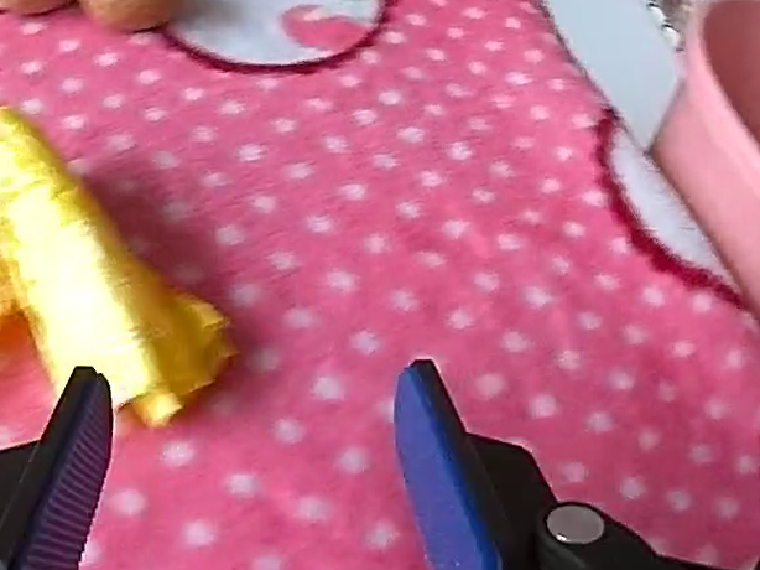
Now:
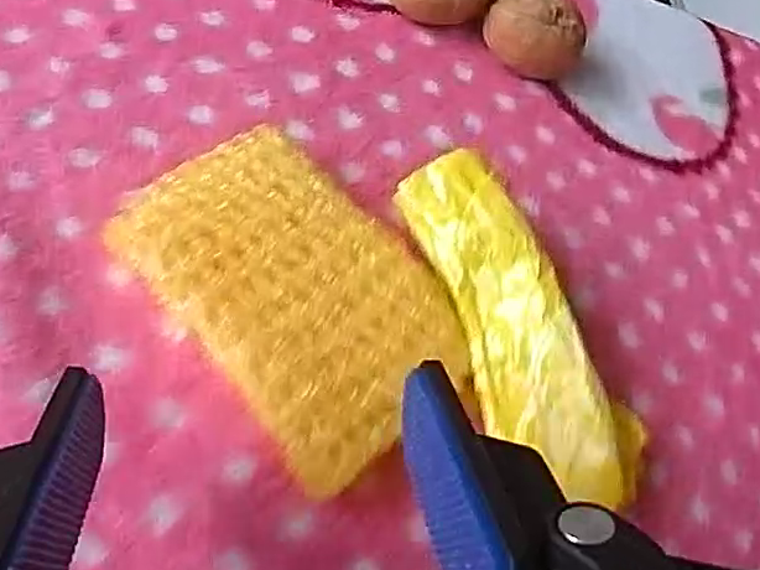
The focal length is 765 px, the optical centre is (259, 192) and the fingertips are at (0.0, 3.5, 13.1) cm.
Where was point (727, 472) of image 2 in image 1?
[362, 344]
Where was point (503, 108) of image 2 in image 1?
[103, 65]
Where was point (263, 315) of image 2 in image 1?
out of view
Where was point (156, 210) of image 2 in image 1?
out of view
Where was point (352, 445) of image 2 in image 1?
out of view
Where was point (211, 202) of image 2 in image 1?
out of view
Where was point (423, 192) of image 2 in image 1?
out of view
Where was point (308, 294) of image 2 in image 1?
out of view
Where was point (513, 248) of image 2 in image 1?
[31, 178]
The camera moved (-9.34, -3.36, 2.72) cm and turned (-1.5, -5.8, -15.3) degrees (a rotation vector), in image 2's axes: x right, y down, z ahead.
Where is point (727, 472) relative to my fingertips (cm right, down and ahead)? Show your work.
Same point in image 1: (362, 344)
Lens distortion: too large to triangulate
Estimated depth ≈ 17.4 cm
Right of the camera ≈ 13.1 cm
Down from the camera ≈ 7.8 cm
Offset = (right, down, depth) − fingertips = (13.1, 7.8, 17.4) − (0.0, 3.5, 13.1) = (13.1, 4.3, 4.3) cm
Is that point where the fingertips would close? no
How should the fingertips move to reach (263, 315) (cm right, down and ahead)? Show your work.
Same point in image 1: out of view, so can't triangulate
Estimated depth ≈ 16.0 cm
Right of the camera = (x − centre x) × depth / focal length = (263 − 259) × 16.0 / 765 = 0.1 cm
Down from the camera = (y − centre y) × depth / focal length = (315 − 192) × 16.0 / 765 = 2.6 cm
Offset = (right, down, depth) − fingertips = (0.1, 2.6, 16.0) − (0.0, 3.5, 13.1) = (0.1, -0.9, 2.9) cm
Is that point where the fingertips would close? no
